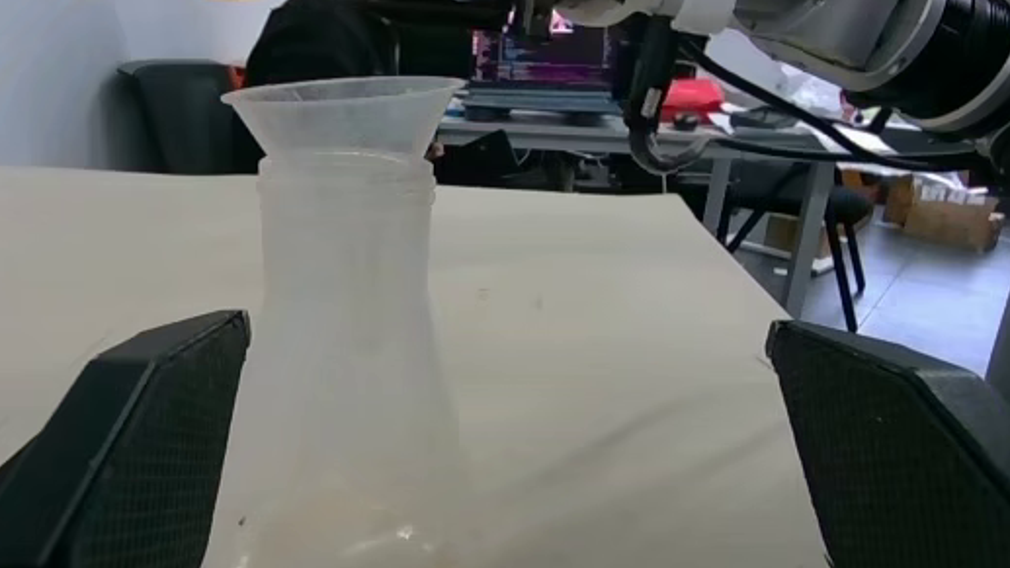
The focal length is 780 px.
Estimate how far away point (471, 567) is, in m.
0.240
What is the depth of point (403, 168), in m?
0.168
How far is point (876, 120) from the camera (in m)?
0.335
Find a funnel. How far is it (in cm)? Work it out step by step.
Position in the image: (387, 116)
Edges: (245, 122), (443, 116)
Apparent size = sqrt((443 - 245)^2 + (122 - 116)^2) = 198 px
True size ≈ 4.3 cm
Depth = focal length * true size / apparent size = 780 * 4.3 / 198 = 16.9 cm
